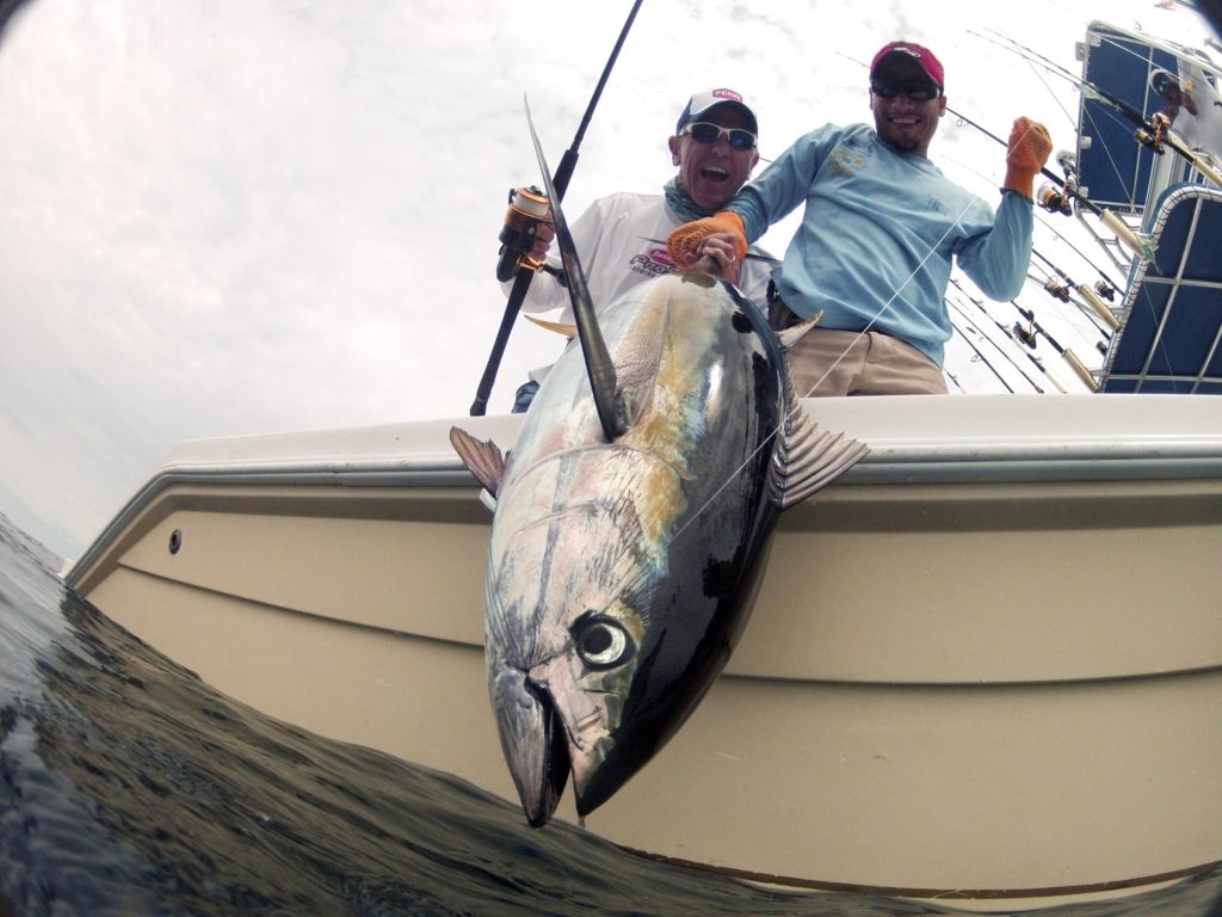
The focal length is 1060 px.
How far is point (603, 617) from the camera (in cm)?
125.9
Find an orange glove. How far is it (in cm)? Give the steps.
Position in the image: (1025, 155)
Opposite edges: (1019, 194), (1031, 119)
Size in the image = sqrt((1031 - 1019)**2 + (194 - 119)**2) = 76 px
Physical size ~ 14.0 cm
Distance = focal length * physical size / size in the image = 1060 * 14.0 / 76 = 195.3 cm
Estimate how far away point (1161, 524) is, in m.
1.503
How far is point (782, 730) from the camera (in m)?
1.503
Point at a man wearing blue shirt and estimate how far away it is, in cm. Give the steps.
Position in the image: (880, 237)
Opposite edges: (792, 368), (943, 71)
Size in the image = sqrt((943 - 792)**2 + (368 - 71)**2) = 333 px
Physical size ~ 65.1 cm
Distance = focal length * physical size / size in the image = 1060 * 65.1 / 333 = 207.2 cm
